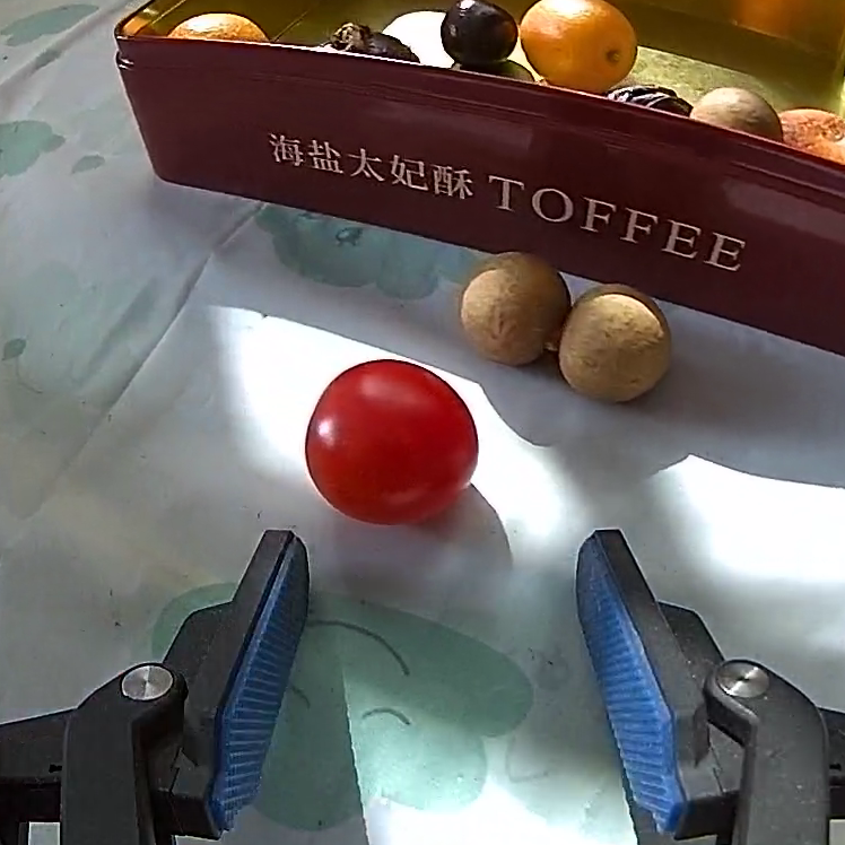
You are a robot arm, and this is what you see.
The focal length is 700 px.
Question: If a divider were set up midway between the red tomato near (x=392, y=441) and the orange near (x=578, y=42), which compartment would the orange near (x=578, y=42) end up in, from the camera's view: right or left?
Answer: right

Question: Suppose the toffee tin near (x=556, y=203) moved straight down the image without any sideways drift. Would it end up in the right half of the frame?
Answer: yes

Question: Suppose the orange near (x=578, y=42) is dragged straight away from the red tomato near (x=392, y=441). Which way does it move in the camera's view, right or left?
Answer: right

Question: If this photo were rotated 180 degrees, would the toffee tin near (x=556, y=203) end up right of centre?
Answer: no

